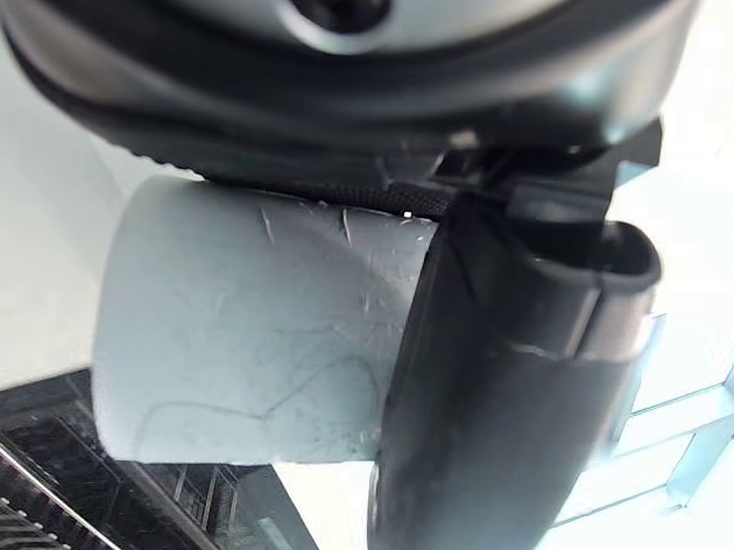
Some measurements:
From where this photo was taken, how far away is point x=249, y=402, in centimetres? Digits only.
8.0
Give me the depth of point x=301, y=174. Give it in centimetres. Digits only.
6.5
What distance is point x=425, y=311 from the camera at, in centimetres? Digits only.
6.7
